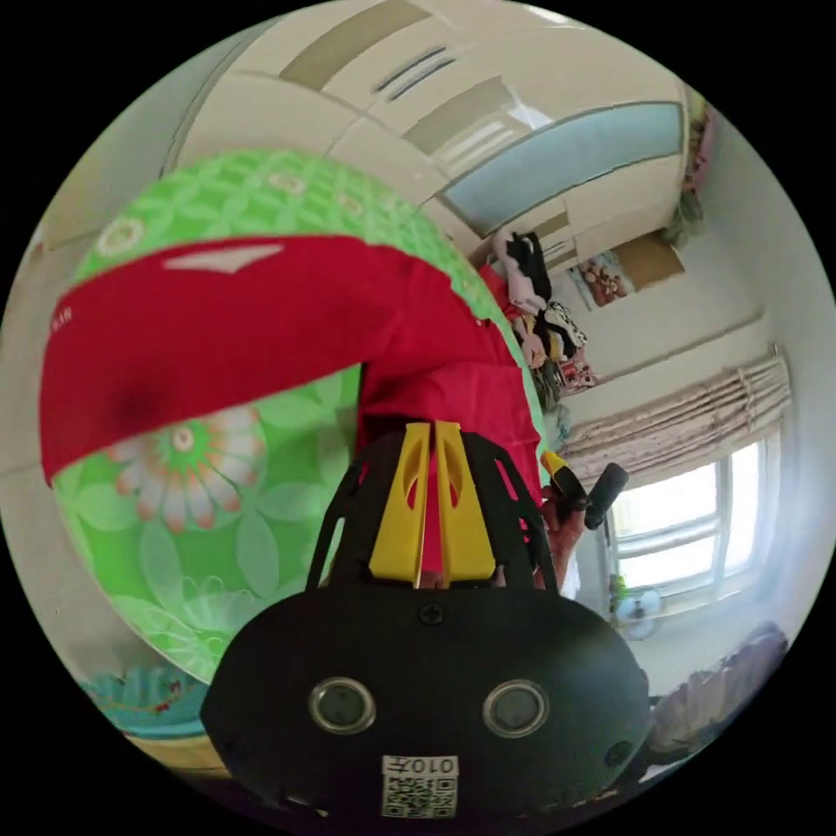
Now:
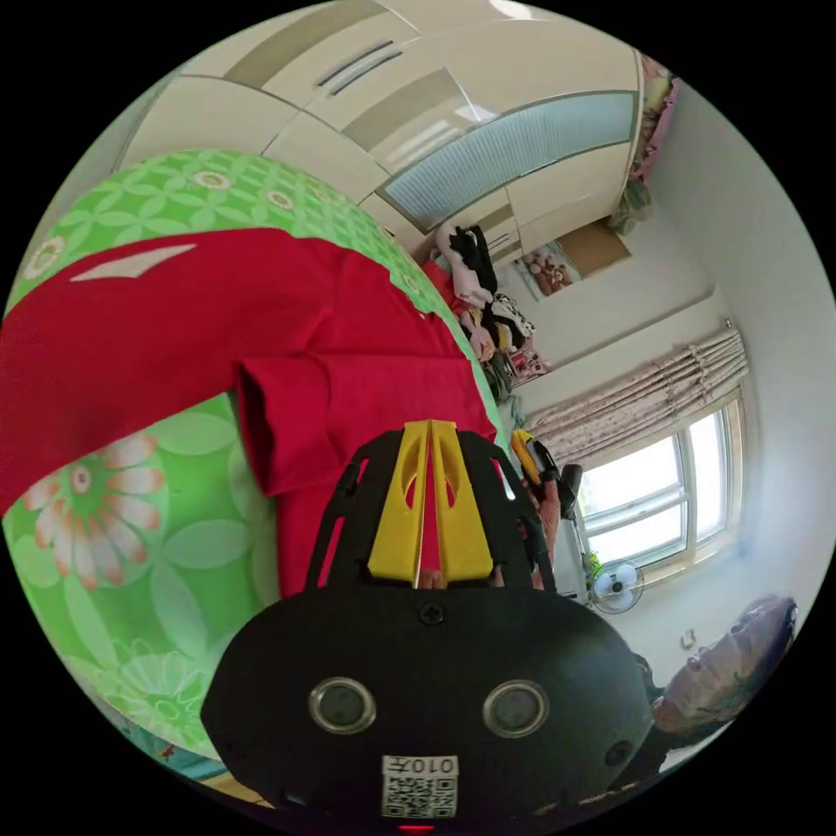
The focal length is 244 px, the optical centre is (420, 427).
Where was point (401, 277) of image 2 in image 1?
[461, 283]
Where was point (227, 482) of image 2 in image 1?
[317, 453]
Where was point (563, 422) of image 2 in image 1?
[608, 438]
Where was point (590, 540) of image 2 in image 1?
[621, 562]
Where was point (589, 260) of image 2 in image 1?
[643, 273]
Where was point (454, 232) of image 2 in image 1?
[510, 238]
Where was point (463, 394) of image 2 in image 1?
[513, 400]
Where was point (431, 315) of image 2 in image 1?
[487, 322]
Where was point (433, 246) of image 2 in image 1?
[489, 250]
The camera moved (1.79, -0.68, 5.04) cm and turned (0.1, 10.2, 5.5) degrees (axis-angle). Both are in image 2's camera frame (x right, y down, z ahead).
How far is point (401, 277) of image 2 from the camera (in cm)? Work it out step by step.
In image 1: (461, 283)
Lens distortion: too large to triangulate
Depth by eye ≈ 73.5 cm
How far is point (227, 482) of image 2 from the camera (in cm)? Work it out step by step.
In image 1: (317, 453)
Lens distortion: too large to triangulate
Depth by eye ≈ 17.4 cm
